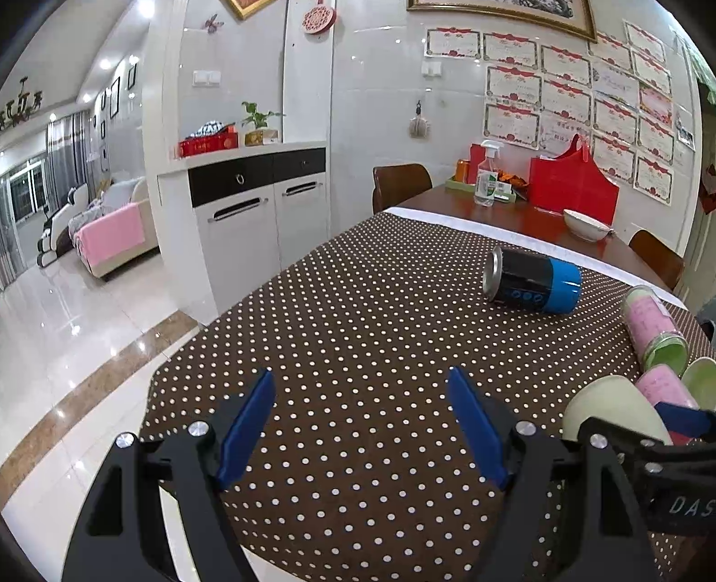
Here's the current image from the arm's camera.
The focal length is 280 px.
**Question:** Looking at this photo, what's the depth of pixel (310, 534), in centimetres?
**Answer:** about 10.5 centimetres

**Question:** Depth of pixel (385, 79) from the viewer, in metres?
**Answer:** about 1.150 metres

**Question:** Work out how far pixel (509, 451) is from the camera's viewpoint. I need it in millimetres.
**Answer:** about 63 millimetres

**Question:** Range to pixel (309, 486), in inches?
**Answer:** about 5.2 inches

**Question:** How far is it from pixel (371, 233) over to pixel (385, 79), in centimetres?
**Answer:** about 122.0 centimetres

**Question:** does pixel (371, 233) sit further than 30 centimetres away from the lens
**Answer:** yes

